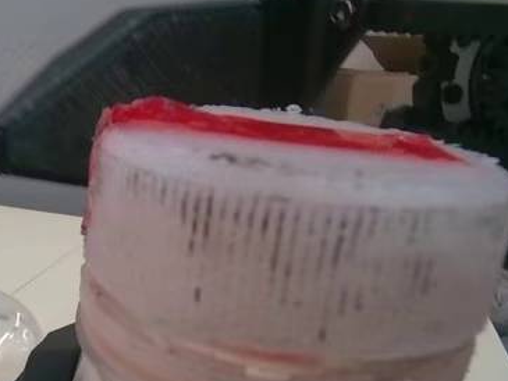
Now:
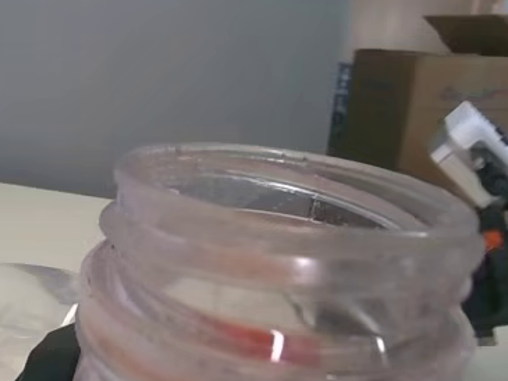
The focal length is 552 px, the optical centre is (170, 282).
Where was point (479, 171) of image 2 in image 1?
hidden
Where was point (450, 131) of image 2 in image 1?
moved
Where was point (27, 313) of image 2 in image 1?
out of view
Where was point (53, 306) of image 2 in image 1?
out of view
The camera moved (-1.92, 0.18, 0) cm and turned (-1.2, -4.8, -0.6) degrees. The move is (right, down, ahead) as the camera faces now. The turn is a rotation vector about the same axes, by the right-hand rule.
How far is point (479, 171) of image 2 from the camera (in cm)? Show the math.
Match in image 1: hidden, so can't triangulate
Depth ≈ 25.2 cm
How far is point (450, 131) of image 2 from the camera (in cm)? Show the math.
Match in image 1: it moved, so can't triangulate
Depth ≈ 24.7 cm
